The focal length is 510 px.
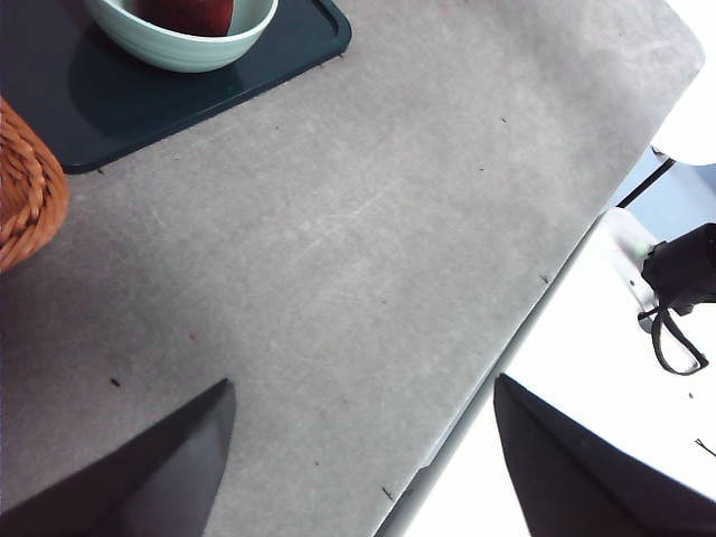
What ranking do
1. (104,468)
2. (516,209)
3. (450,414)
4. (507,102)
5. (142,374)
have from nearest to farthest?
(104,468) → (142,374) → (450,414) → (516,209) → (507,102)

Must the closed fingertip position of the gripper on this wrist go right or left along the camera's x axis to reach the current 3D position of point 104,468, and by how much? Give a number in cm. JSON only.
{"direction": "left", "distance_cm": 4.3}

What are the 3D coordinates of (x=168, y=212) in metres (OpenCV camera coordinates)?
(-0.116, -0.034, 0.300)

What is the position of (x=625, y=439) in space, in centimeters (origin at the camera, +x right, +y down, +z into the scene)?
(19.5, 12.8, 38.4)

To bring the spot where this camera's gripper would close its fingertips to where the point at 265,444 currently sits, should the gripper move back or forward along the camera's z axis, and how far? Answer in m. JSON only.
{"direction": "forward", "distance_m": 0.150}

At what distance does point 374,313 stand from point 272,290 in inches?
2.71

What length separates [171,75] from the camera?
33.5cm

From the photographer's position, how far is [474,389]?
347 millimetres

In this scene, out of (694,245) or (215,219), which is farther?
(694,245)

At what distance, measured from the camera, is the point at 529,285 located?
407 mm

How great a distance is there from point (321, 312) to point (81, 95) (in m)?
0.192

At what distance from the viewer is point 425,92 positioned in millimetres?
444

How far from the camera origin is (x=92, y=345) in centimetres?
25.6

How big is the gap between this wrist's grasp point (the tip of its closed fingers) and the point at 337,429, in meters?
0.182

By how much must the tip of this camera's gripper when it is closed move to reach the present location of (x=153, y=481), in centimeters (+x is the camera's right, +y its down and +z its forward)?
(-3.6, 0.5, -3.9)

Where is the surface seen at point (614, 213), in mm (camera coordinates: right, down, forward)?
(239, -54, 491)

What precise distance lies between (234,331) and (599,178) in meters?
0.397

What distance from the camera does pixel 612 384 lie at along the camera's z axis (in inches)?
15.74

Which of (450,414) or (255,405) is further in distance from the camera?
(450,414)

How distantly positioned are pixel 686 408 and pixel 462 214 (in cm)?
24.9

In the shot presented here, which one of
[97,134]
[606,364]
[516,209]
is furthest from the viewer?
[516,209]

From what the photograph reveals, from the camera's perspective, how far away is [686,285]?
0.431 meters

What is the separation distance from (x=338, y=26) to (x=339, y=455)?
1.084 ft

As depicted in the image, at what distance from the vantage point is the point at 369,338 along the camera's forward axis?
0.325 m

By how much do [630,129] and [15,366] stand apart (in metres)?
0.604

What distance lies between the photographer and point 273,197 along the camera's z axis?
335 mm

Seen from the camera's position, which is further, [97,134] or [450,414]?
[450,414]
